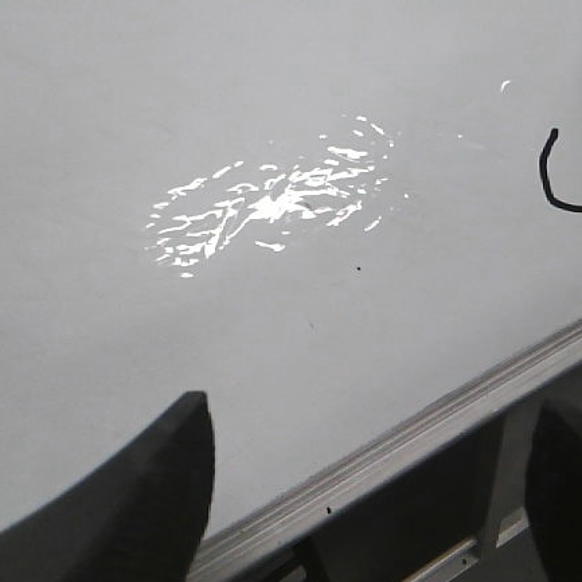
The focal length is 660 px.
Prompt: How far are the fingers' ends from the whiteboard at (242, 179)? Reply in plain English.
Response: Distance from the claw tips to the whiteboard is estimated at 15.9 cm.

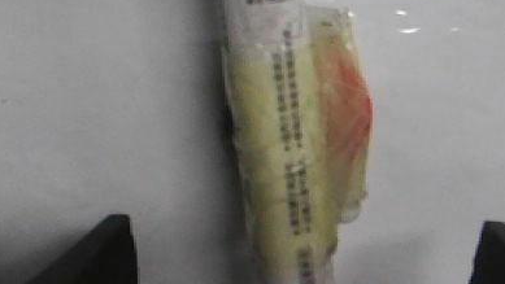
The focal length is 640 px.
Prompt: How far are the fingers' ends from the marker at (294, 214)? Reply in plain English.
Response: Distance from the claw tips to the marker is estimated at 0.9 cm.

